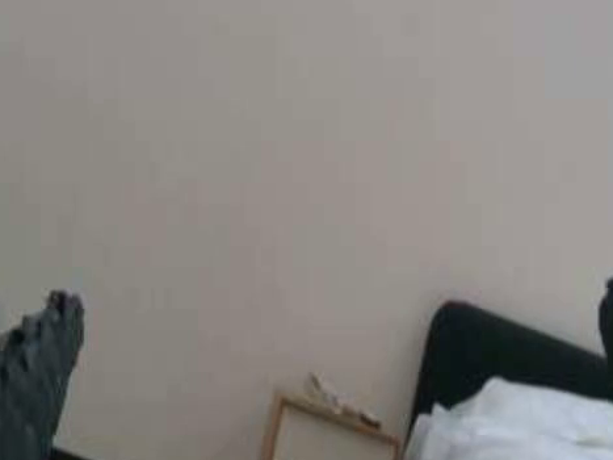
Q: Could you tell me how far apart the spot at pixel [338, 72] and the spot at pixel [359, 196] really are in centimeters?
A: 35 cm
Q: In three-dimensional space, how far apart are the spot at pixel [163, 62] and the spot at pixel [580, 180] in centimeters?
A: 159 cm
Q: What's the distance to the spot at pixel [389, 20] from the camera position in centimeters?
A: 243 cm
